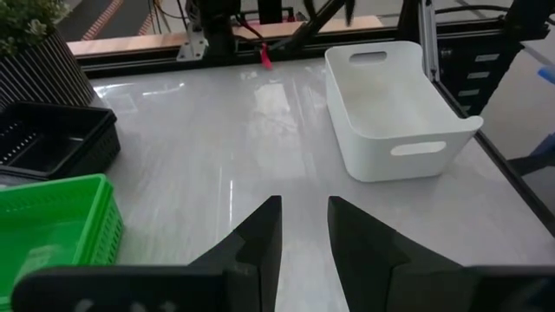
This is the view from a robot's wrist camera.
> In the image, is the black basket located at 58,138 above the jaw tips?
Yes.
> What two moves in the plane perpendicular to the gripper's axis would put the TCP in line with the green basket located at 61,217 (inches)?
Move the gripper 10.0 inches to the left and 4.4 inches down.
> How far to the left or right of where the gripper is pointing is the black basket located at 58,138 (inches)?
About 13.2 inches to the left, I think.
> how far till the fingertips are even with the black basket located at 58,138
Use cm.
Close to 29.5 centimetres.
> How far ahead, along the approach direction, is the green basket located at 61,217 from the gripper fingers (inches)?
Close to 6.7 inches.
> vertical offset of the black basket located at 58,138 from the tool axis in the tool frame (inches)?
The TCP, moving up or down in the gripper's frame to center on the black basket located at 58,138, needs to go 2.2 inches down.
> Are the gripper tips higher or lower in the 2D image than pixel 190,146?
In the 2D image, the gripper tips appear lower than pixel 190,146.
